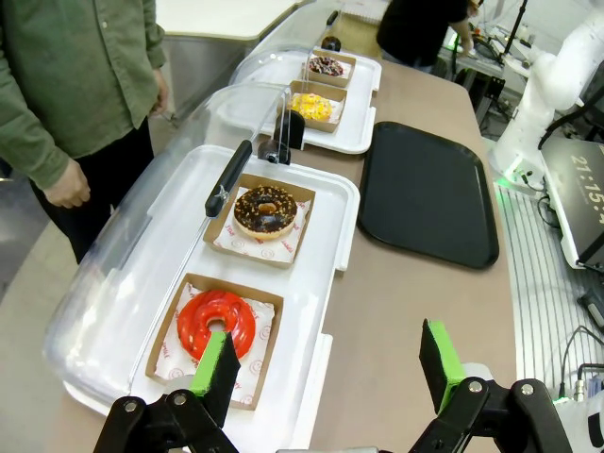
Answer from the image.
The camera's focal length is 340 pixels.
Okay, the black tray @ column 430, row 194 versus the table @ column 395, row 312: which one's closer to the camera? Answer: Going with the table.
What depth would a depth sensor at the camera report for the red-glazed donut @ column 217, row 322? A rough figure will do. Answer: It's 391 mm away.
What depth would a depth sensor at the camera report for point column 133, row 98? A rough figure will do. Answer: Approximately 621 mm.
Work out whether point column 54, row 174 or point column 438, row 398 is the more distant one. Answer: Point column 54, row 174, I'd say.
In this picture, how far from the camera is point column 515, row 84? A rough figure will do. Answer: That's 2505 mm.
